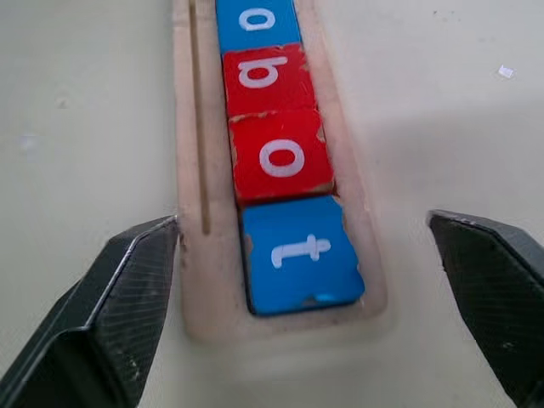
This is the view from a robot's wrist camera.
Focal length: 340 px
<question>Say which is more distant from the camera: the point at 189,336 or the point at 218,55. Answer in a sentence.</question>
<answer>That would be the point at 218,55.</answer>
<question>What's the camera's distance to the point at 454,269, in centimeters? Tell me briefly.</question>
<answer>Somewhere near 8.6 cm.</answer>
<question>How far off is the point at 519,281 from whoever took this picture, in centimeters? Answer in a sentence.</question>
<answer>The camera is 6.4 cm from the point at 519,281.</answer>
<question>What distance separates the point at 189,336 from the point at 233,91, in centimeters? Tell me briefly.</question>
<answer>Roughly 8.1 cm in a straight line.</answer>
